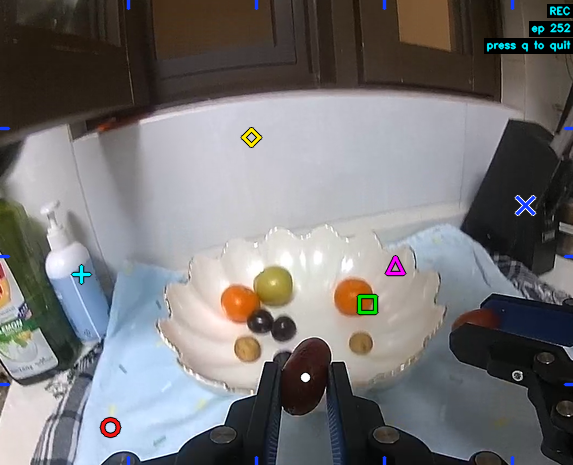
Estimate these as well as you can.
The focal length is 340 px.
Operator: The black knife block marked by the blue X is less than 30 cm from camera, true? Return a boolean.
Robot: false
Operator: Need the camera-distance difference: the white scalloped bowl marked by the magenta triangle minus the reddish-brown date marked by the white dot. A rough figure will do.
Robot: 26 cm
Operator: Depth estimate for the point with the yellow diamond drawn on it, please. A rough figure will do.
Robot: 41 cm
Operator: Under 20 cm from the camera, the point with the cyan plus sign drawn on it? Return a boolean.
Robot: false
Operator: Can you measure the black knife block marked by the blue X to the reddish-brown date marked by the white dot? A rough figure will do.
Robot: 45 cm
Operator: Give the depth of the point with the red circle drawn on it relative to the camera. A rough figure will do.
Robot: 24 cm
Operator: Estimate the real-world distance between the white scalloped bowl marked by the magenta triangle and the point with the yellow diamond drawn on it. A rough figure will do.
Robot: 23 cm
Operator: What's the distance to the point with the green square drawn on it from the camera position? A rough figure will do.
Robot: 36 cm
